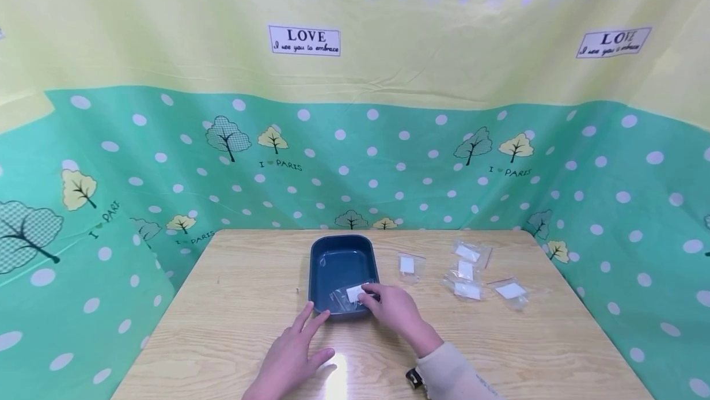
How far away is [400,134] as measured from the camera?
0.647 m

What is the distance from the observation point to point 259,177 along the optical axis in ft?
2.361

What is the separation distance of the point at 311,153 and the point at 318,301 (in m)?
0.394

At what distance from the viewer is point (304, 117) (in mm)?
594

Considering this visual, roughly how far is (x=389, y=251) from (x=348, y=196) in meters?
0.212

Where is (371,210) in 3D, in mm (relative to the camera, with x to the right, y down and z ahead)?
(47, 35, 790)

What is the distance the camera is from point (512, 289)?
0.662 metres

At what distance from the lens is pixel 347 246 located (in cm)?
73.7

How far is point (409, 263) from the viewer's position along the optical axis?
2.410ft

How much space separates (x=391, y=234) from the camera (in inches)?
32.98

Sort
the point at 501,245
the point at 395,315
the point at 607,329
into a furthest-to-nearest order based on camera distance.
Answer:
the point at 501,245, the point at 607,329, the point at 395,315

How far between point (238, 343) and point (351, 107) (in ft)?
2.021

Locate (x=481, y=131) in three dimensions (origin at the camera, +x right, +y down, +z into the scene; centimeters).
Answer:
(30.8, -18.5, 65.3)

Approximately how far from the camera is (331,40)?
0.519 meters

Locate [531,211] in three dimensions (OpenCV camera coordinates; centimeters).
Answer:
(53.8, 4.0, 81.5)

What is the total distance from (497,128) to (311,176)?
483 mm

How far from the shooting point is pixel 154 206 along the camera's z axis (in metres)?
0.713

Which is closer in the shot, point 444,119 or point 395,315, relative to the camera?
point 395,315

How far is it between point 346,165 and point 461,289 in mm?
442

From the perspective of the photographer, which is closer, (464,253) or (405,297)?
(405,297)

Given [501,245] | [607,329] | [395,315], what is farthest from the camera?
[501,245]

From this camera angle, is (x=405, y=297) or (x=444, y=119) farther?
(x=444, y=119)

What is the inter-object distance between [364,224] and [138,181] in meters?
0.597
